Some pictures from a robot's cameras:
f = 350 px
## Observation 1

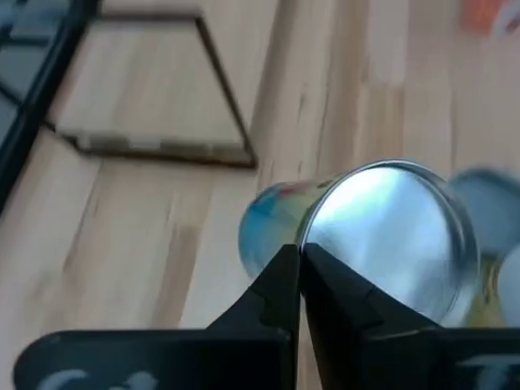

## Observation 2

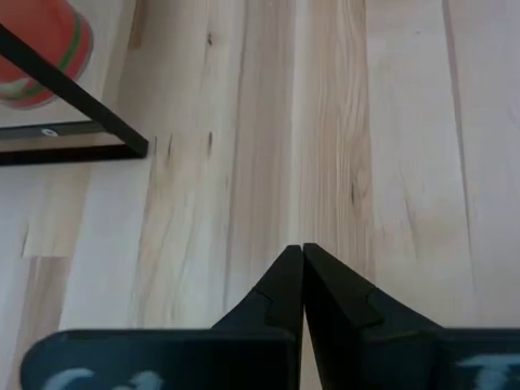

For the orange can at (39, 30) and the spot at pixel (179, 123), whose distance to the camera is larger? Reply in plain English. That's the spot at pixel (179, 123).
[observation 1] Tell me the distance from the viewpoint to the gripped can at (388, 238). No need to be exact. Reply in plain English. Roughly 126 mm.
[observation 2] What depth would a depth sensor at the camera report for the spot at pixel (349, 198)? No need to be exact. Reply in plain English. Close to 187 mm.
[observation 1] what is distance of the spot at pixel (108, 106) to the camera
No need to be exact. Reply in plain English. 353 mm, roughly.
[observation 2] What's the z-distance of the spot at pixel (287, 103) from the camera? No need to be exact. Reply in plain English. It's 214 mm away.
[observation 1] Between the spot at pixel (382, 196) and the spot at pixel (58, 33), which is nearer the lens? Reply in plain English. The spot at pixel (382, 196) is nearer the lens.
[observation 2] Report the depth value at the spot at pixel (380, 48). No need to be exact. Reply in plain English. Somewhere near 210 mm.
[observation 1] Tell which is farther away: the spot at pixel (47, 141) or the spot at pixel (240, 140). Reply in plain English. The spot at pixel (47, 141), by depth.
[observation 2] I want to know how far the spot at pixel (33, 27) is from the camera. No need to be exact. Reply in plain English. Estimated at 171 mm.
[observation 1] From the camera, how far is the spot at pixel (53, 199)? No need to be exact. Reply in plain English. Roughly 377 mm from the viewpoint.
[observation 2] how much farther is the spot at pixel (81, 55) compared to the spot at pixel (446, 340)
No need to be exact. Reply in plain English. Something like 163 mm.
